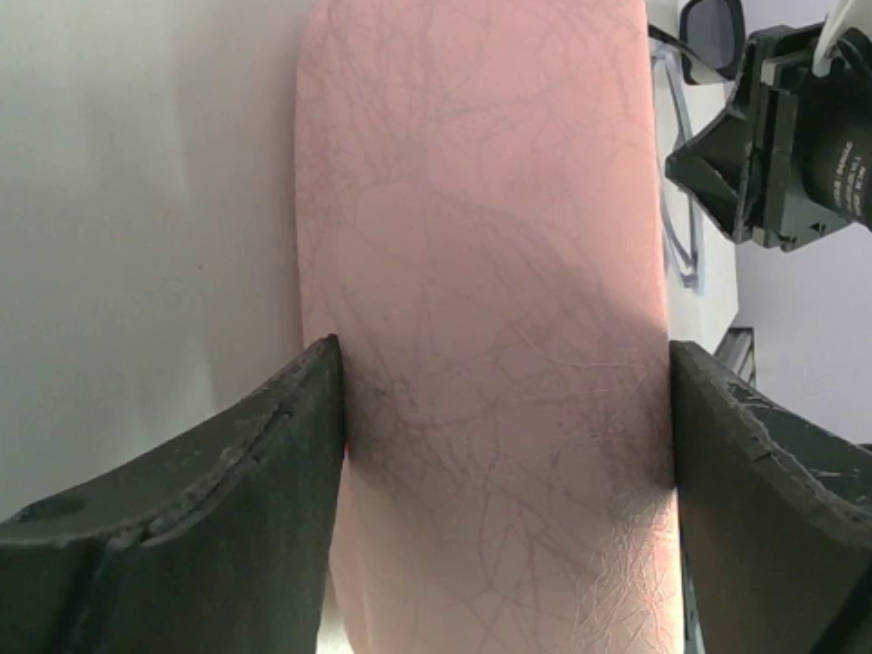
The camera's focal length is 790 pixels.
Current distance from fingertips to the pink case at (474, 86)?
5.2 centimetres
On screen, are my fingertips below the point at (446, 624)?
no
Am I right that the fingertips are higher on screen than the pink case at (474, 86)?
no
